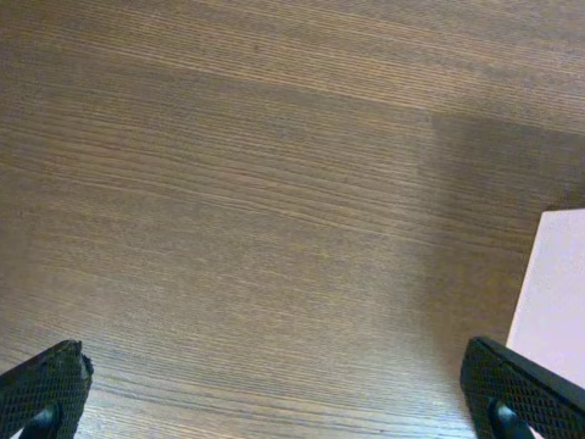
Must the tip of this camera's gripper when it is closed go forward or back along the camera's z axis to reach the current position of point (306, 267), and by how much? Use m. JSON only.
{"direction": "forward", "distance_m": 0.219}

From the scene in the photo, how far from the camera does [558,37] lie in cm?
31.8

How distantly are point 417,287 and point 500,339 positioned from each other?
76mm

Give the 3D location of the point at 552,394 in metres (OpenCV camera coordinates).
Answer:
(0.044, 0.030, 0.068)

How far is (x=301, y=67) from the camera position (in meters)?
0.319

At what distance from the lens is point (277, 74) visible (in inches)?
12.56

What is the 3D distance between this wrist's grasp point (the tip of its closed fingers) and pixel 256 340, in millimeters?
227

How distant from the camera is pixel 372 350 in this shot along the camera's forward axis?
1.023ft

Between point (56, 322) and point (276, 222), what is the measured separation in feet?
0.647

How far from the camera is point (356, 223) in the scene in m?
0.315

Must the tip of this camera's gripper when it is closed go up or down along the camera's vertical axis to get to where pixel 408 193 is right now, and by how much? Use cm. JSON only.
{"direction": "up", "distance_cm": 5.5}

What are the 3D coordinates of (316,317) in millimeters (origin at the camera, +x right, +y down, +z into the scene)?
(18, 77, 313)

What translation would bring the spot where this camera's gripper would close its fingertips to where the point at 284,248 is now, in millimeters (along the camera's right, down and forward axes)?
(-2, -11, 220)

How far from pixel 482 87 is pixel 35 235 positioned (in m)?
0.381

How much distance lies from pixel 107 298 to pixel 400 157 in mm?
260

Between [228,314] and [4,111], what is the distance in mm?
252

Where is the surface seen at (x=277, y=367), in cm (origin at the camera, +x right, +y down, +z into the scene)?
(-1.2, 11.7, 31.2)

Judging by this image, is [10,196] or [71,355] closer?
[71,355]

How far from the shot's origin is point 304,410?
0.310m

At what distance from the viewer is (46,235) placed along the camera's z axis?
1.038 ft

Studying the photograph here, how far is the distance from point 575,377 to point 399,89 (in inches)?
8.89

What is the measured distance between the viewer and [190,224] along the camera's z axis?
31.6cm

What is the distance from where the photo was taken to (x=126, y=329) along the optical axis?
1.028 feet

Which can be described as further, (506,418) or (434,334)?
(434,334)
